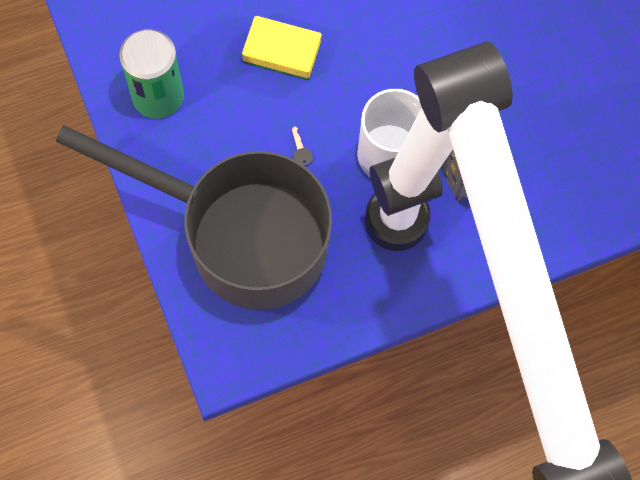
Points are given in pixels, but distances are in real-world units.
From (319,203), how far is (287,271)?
93 millimetres

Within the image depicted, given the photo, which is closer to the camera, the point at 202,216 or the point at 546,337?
the point at 546,337

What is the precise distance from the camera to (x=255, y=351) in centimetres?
144.0

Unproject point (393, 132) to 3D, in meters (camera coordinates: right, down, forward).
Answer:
(0.093, -0.136, 1.529)

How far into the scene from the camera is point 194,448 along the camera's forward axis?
2.061 meters

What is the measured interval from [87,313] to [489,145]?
1275 millimetres

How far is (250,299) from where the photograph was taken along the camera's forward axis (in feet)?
4.627

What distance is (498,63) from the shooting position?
3.288 feet

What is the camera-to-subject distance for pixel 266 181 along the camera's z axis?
1.497 m

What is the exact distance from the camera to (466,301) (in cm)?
146.5

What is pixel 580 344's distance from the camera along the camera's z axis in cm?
213.2

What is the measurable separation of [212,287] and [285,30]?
353 mm

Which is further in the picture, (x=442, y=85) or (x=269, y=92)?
(x=269, y=92)

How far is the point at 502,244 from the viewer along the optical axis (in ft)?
3.281

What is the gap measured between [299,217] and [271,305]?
0.398ft

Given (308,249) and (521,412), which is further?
(521,412)

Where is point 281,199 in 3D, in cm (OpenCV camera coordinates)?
(-4.8, -5.0, 149.8)
